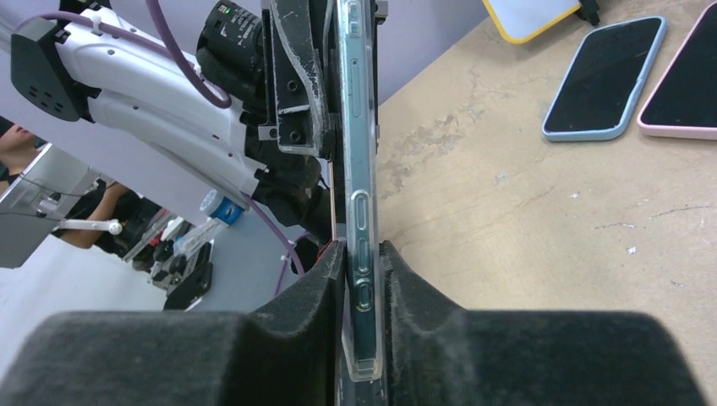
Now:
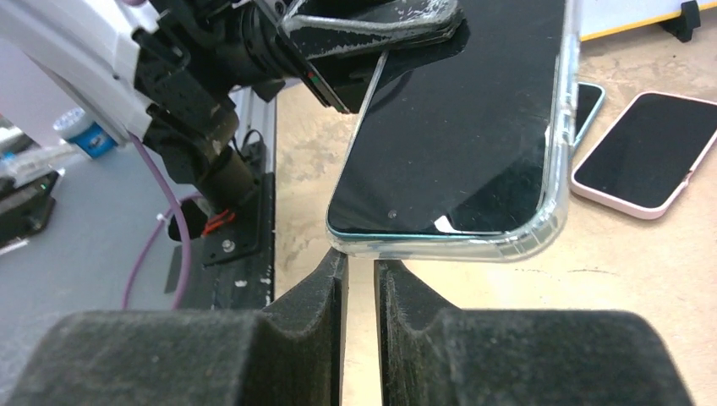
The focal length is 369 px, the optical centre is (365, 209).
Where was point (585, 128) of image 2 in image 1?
[647, 65]
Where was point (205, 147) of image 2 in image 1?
[300, 195]
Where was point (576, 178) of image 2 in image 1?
[643, 121]
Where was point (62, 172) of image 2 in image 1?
[212, 241]
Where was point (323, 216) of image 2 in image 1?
[411, 223]
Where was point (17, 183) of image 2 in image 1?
[187, 258]
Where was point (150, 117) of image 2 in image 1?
[258, 180]
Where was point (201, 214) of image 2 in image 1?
[315, 247]
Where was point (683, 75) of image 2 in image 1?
out of view
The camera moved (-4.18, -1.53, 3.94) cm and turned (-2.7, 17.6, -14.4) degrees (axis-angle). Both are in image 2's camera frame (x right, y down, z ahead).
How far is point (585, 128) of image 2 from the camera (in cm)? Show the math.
Match in image 1: (647, 65)
Lens distortion: small
Without the rotation = (647, 65) rotated by (2.7, -17.6, 14.4) degrees = (524, 122)
Shift in x = 524 − 585 = -61 px
Pixels from centre = 524 − 365 = 159 px
Depth = (focal length × move right − pixels from centre × move ahead) ÷ shift = (369 × (-4.18) − 159 × 3.94) ÷ (-61) = (-1542.42 − 626.46) ÷ (-61) = -2168.88 ÷ (-61) = 35.6 cm
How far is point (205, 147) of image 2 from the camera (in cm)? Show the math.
Match in image 1: (300, 195)
Lens distortion: small
Without the rotation = (300, 195) rotated by (2.7, -17.6, 14.4) degrees = (182, 142)
Shift in x = 182 − 205 = -23 px
Pixels from centre = 182 − 365 = -183 px
Depth = (focal length × move right − pixels from centre × move ahead) ÷ shift = (369 × (-4.18) − (-183) × 3.94) ÷ (-23) = (-1542.42 − (-721.02)) ÷ (-23) = -821.4 ÷ (-23) = 35.7 cm
